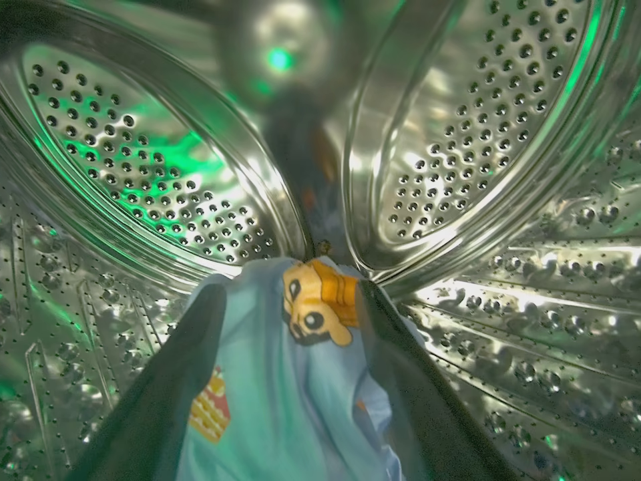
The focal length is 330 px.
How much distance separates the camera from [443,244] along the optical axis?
0.983 ft

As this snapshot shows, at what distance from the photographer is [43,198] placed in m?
0.24

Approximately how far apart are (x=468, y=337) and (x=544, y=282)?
0.07 m

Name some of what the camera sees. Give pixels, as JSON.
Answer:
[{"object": "light blue bear-print clothes", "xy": [281, 401]}]

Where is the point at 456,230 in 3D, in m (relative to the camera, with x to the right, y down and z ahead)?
(0.116, -0.008, 0.291)

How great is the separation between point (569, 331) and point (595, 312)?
0.062 ft

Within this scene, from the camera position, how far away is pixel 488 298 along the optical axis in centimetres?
26.9

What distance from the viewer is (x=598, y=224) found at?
8.88 inches

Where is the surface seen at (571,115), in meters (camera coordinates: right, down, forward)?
(0.179, -0.089, 0.238)

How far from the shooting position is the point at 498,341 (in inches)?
9.84

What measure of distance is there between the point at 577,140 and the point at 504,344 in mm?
156

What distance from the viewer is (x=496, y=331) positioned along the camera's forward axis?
254 mm

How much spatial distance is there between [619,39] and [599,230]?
0.402 feet

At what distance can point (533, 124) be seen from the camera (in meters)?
0.25

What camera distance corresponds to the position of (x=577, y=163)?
0.796ft

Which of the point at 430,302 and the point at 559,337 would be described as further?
the point at 430,302

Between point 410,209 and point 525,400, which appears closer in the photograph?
point 525,400
